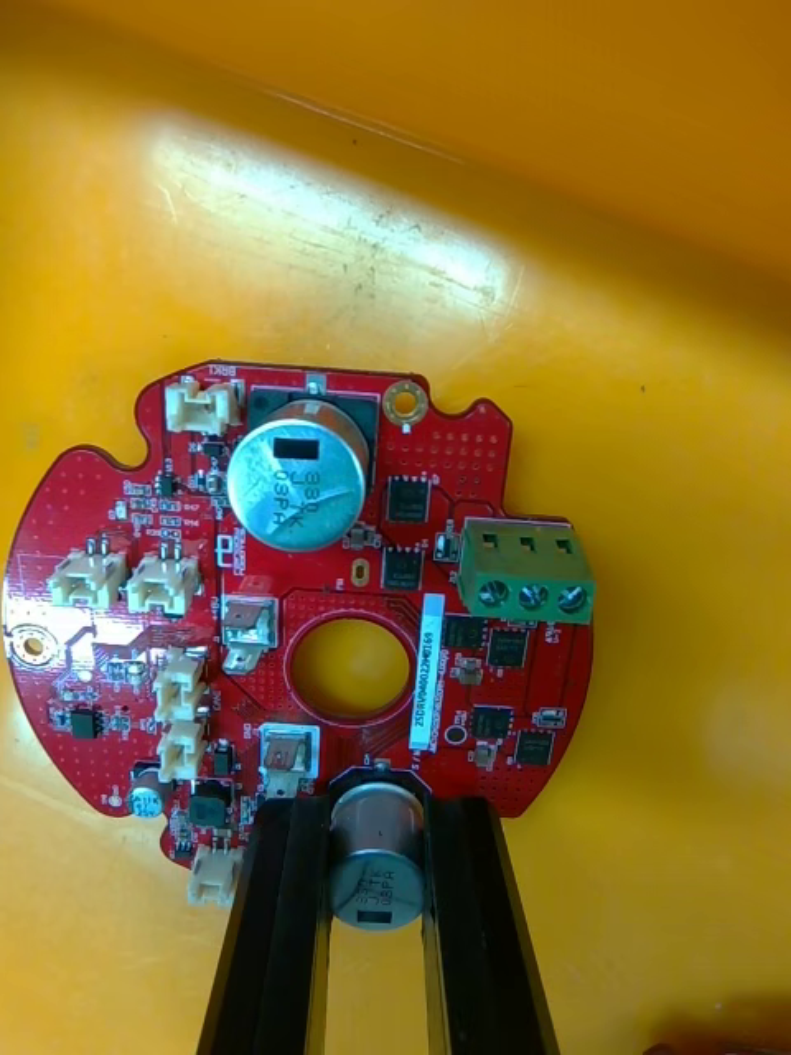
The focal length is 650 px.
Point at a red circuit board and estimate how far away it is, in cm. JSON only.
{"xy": [495, 693], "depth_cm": 10.4}
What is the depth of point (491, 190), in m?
0.091
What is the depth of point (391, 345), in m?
0.098
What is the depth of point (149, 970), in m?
0.130
